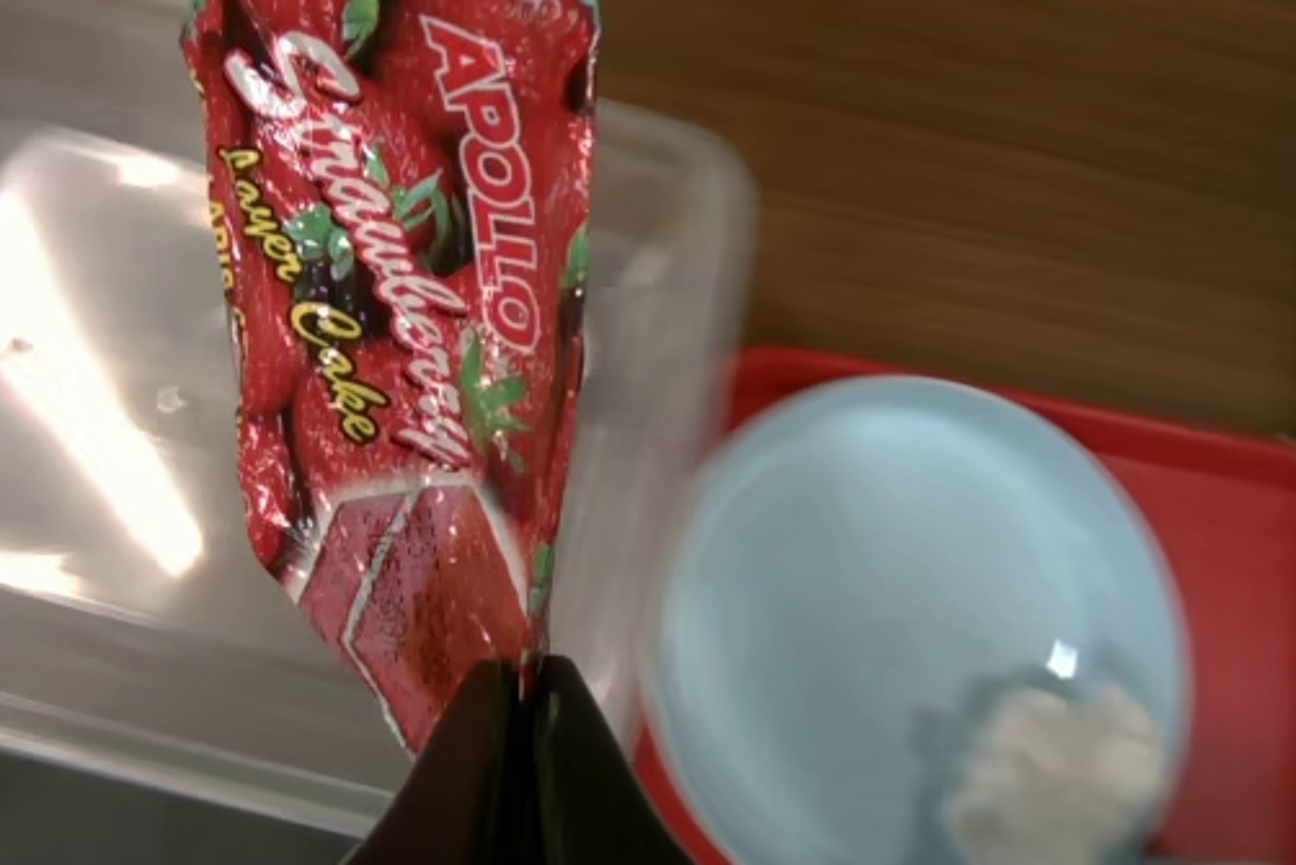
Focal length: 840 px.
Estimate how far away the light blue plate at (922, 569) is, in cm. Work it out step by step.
Actual size ≈ 17.6 cm
Opposite edges: (664, 620), (1178, 620)
Apparent size = 1178 - 664 = 514 px
Distance from the camera = focal length × actual size / apparent size = 840 × 17.6 / 514 = 28.8 cm
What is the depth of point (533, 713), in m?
0.082
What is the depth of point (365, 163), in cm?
9.2
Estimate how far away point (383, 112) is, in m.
0.090
